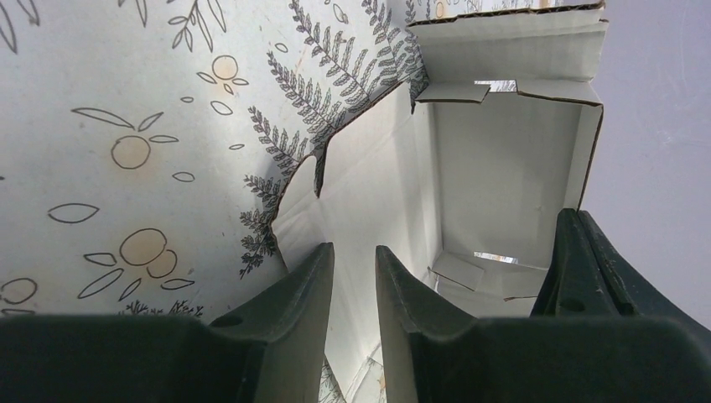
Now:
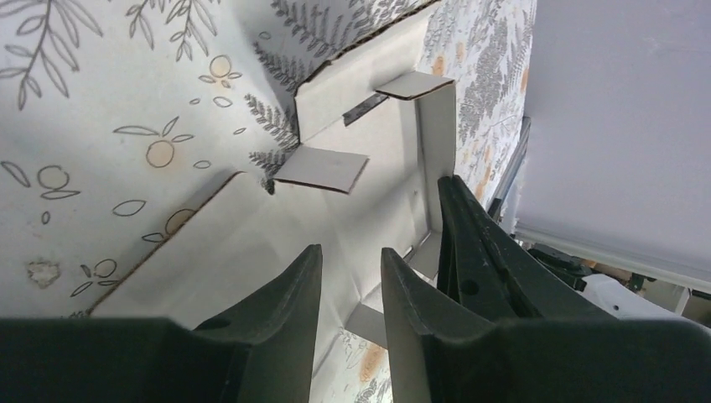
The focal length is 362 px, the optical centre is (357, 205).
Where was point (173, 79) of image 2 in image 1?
[165, 67]
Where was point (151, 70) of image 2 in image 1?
[138, 50]
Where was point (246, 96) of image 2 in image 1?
[251, 109]
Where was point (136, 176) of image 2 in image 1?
[92, 174]
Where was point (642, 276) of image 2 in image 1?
hidden
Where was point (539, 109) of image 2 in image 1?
hidden
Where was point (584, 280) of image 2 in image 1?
hidden
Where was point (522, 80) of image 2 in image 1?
hidden
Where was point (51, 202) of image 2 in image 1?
out of view
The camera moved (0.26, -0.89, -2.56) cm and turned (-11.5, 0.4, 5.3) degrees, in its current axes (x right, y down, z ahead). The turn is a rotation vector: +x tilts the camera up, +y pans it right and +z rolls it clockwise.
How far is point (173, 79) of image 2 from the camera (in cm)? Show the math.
In image 1: (165, 67)
Lens distortion: small
With the camera's turn undone = (165, 67) rotated by (11.5, -0.4, -5.3) degrees = (125, -4)
Shift in y = -4 − 79 = -83 px
Pixels from centre = -4 − 205 = -209 px
Depth = (focal length × move down − pixels from centre × move ahead) ÷ shift = (362 × (-0.89) − (-209) × (-2.56)) ÷ (-83) = (-322.18 − 535.04) ÷ (-83) = -857.22 ÷ (-83) = 10.3 cm
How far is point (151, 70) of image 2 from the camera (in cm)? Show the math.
In image 1: (138, 50)
Lens distortion: small
With the camera's turn undone = (138, 50) rotated by (11.5, -0.4, -5.3) degrees = (91, -22)
Shift in y = -22 − 70 = -92 px
Pixels from centre = -22 − 205 = -227 px
Depth = (focal length × move down − pixels from centre × move ahead) ÷ shift = (362 × (-0.89) − (-227) × (-2.56)) ÷ (-92) = (-322.18 − 581.12) ÷ (-92) = -903.3 ÷ (-92) = 9.8 cm
